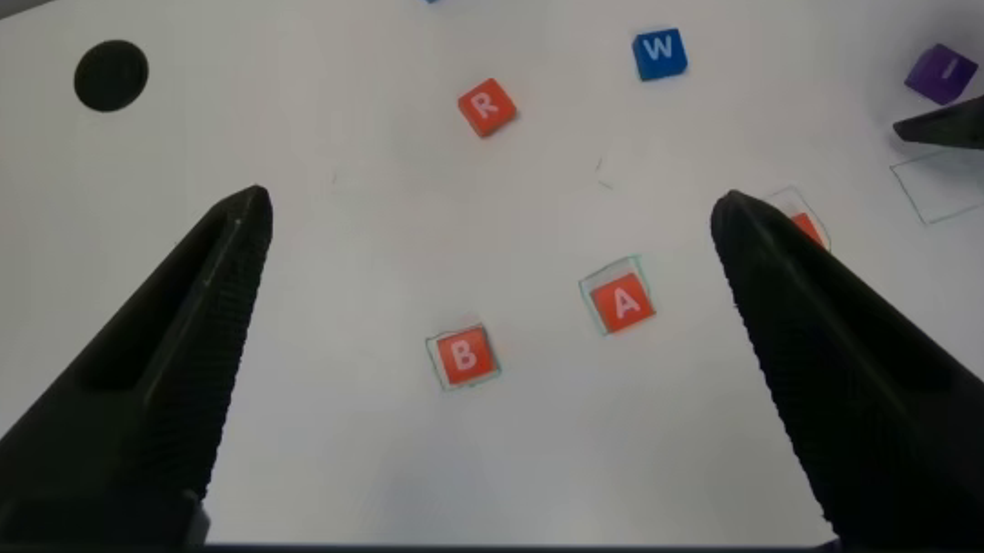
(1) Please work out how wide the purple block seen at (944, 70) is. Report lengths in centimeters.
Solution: ~3.4 centimeters
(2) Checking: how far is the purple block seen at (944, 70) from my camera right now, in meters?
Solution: ~0.395 meters
